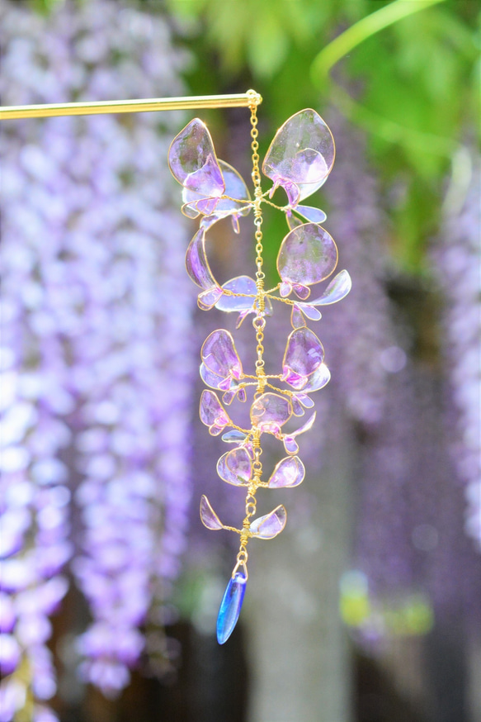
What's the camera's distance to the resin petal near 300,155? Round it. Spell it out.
nine inches
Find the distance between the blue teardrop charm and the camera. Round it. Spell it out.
nine inches
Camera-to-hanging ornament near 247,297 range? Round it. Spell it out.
ten inches
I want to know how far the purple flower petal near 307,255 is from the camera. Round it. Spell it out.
nine inches
